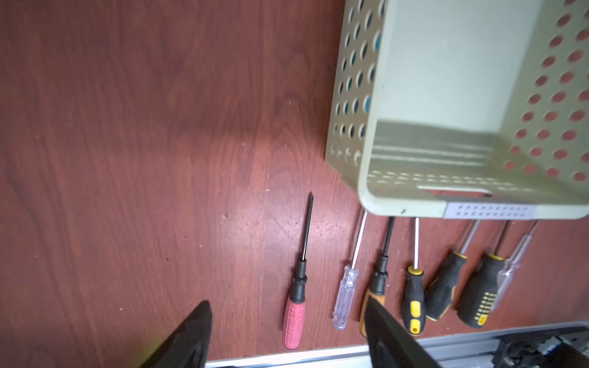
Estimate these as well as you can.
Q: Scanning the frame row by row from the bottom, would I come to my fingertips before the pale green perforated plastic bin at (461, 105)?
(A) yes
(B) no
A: A
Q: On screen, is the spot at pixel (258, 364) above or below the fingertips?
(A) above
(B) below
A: B
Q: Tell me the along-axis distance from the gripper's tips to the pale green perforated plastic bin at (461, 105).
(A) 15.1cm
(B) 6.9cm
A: A
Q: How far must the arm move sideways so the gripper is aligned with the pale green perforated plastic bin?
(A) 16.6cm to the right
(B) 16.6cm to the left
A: A
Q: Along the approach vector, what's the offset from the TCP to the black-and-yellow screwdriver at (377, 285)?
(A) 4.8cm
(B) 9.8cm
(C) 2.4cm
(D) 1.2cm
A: B
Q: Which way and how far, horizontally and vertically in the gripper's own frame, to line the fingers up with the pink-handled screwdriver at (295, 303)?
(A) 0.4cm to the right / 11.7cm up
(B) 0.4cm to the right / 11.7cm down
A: B
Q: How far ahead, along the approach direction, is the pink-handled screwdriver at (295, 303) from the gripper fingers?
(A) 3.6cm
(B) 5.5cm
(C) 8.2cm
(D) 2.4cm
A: C
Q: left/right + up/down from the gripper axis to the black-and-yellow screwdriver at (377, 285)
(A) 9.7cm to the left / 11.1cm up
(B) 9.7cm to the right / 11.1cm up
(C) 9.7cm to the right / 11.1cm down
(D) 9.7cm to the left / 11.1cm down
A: C
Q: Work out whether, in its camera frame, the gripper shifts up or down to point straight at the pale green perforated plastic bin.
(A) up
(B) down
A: A
